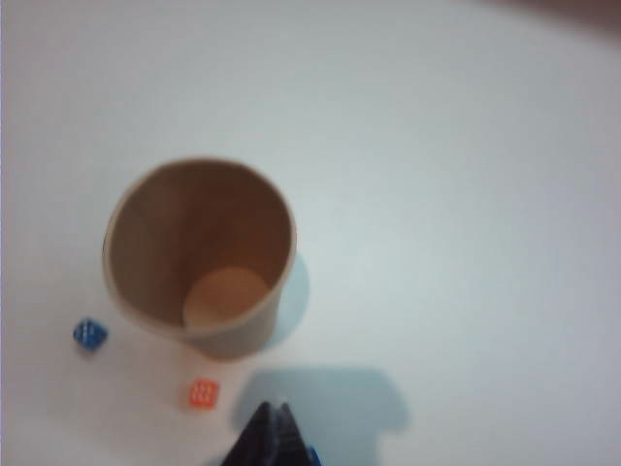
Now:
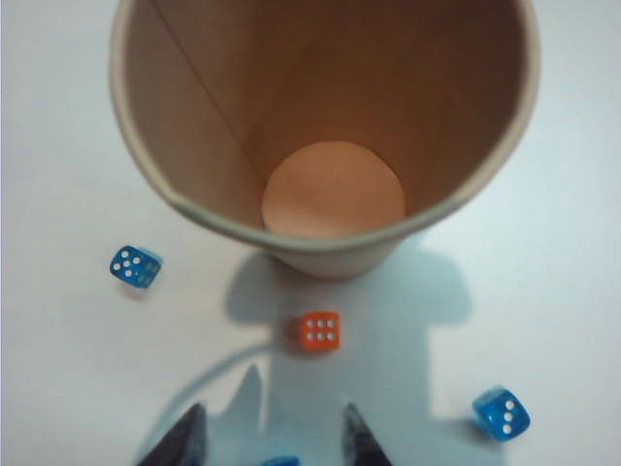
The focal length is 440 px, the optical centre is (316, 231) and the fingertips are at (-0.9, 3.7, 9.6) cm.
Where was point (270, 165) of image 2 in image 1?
[192, 283]
